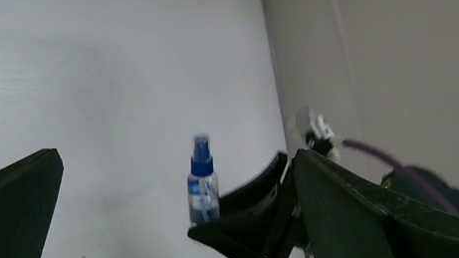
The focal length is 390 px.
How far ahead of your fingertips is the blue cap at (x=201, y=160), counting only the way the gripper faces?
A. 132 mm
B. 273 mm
A. 132 mm
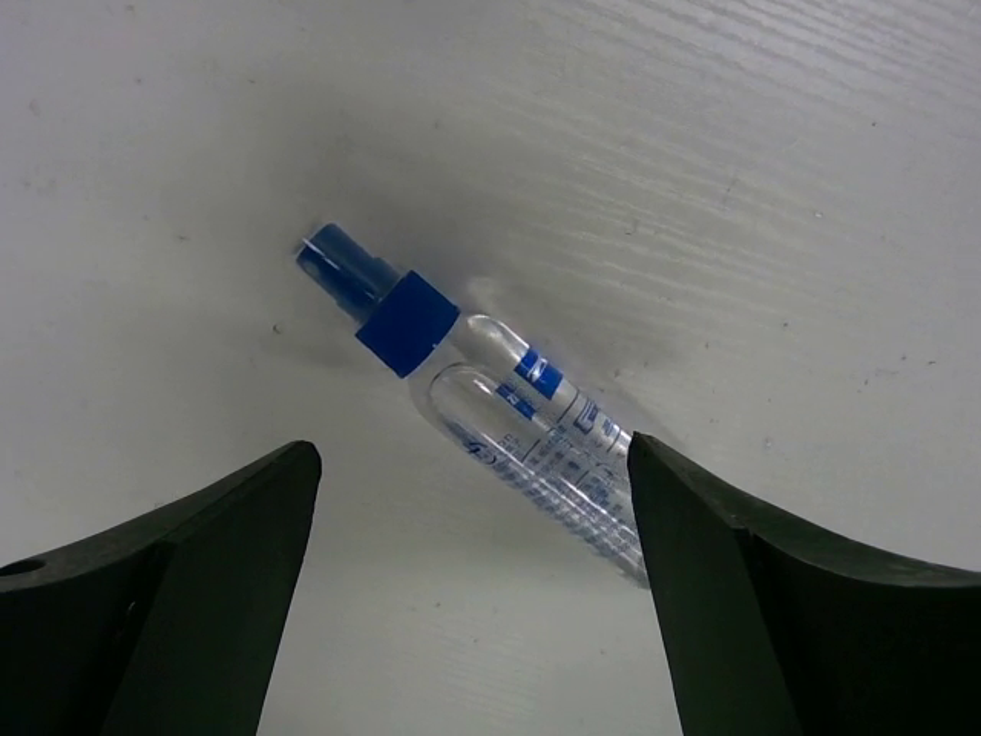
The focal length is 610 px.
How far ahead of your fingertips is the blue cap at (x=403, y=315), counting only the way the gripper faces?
21 mm
